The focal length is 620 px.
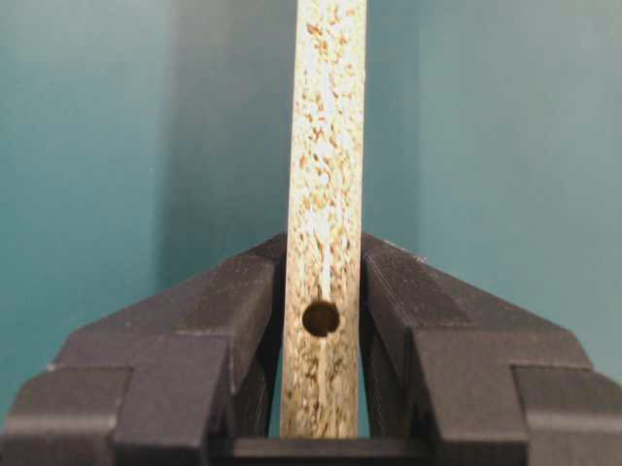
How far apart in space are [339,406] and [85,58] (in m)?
0.133

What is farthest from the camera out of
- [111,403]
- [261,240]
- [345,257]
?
[261,240]

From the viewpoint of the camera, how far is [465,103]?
193mm

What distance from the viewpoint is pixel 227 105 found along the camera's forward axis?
0.193m

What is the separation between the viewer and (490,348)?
0.082m

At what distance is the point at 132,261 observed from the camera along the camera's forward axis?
7.34 inches

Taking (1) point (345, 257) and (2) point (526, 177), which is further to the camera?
(2) point (526, 177)

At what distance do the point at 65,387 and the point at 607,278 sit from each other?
0.163 m

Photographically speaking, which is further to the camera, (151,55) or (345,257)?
(151,55)

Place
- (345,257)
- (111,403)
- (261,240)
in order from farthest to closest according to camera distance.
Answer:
(261,240) → (345,257) → (111,403)

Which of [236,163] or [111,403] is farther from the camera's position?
[236,163]

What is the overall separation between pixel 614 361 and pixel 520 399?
0.128 meters

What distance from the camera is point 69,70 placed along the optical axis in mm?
195

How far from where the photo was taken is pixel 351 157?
157 millimetres

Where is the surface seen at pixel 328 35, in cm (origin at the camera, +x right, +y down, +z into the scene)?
(0.7, -5.0, 16.1)

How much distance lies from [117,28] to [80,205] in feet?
0.191

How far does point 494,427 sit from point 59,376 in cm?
5.2

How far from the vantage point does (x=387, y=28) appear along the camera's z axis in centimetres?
19.7

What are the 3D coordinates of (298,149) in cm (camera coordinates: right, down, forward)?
(0.0, -2.0, 15.8)

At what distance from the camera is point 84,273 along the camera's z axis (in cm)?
18.6

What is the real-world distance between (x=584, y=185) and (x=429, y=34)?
6.8 centimetres

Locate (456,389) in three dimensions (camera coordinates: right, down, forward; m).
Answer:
(0.019, 0.019, 0.075)

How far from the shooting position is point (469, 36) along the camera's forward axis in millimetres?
197
